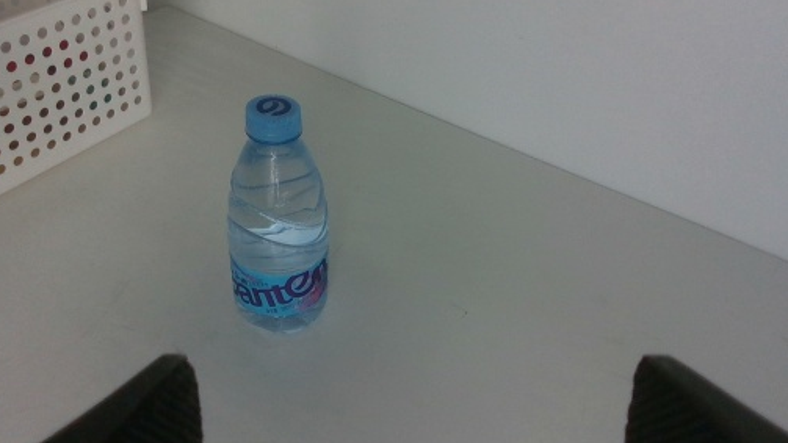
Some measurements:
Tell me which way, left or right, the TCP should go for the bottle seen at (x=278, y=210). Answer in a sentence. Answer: To bring the tool in line with the bottle seen at (x=278, y=210), nudge it left.
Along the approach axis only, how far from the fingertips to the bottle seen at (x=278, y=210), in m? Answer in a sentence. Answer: In the pointing direction, the distance still to close between the jaws and the bottle seen at (x=278, y=210) is 0.283 m.
